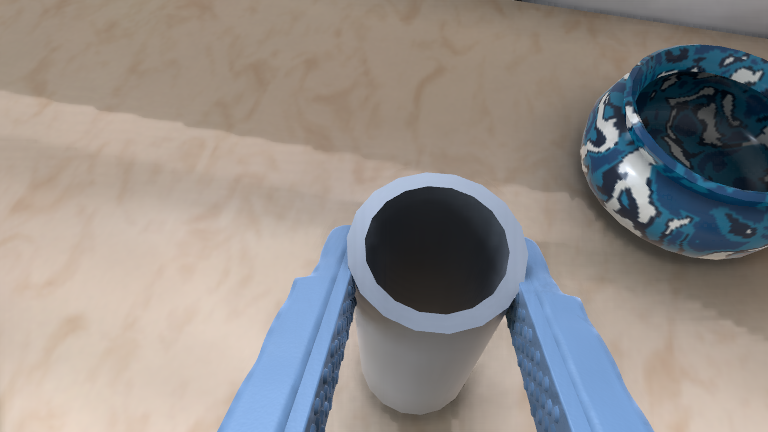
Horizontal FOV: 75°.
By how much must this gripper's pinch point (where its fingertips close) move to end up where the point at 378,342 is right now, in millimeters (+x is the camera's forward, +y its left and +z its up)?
(-15, 17, -26)

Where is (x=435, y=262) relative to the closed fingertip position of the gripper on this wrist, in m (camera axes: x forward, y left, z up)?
(0.024, -0.004, -0.005)

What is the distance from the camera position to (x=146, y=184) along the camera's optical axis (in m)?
0.29

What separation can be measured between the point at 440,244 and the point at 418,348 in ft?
0.16

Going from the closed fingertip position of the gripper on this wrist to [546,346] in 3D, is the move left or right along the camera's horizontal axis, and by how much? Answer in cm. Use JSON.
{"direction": "right", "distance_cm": 1.9}

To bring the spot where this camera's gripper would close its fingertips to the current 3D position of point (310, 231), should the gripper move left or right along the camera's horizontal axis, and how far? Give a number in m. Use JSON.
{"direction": "left", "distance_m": 0.056}

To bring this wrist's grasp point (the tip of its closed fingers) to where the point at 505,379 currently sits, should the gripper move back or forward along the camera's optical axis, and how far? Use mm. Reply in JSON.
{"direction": "forward", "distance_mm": 72}

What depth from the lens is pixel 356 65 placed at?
0.34 m

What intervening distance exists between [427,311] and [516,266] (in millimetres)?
105

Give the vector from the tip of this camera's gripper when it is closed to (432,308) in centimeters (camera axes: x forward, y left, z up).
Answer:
(6.2, -0.6, -3.0)

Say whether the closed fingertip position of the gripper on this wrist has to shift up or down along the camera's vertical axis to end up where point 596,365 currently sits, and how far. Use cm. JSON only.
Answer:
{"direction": "down", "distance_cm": 1.7}

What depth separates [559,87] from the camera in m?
0.34

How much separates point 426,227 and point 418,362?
45 millimetres

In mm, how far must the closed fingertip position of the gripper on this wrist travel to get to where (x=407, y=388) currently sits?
51

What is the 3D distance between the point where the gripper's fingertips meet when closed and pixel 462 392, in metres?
0.10

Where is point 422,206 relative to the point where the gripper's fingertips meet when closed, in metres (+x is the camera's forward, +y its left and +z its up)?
(-0.009, 0.004, 0.016)

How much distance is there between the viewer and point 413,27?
14.42 inches

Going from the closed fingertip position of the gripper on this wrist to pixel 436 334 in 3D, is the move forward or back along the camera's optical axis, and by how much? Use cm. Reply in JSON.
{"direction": "back", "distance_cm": 4.0}

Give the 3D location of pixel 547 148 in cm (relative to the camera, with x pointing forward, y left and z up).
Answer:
(31.1, -10.1, 4.2)

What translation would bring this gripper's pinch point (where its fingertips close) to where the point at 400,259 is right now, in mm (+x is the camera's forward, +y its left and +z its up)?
(20, 9, -4)
